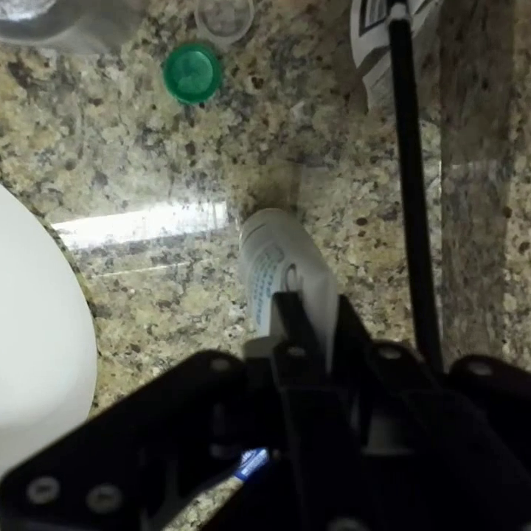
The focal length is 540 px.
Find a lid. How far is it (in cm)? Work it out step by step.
Pixel: (191, 65)
Edge pixels: (171, 52), (212, 93)
Apparent size = √((212 - 171)² + (93 - 52)²) = 58 px
Real size ≈ 3.1 cm
Depth = focal length × real size / apparent size = 540 × 3.1 / 58 = 28.9 cm
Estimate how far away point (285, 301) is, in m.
0.16
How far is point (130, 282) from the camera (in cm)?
34.4
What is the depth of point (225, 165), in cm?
31.9
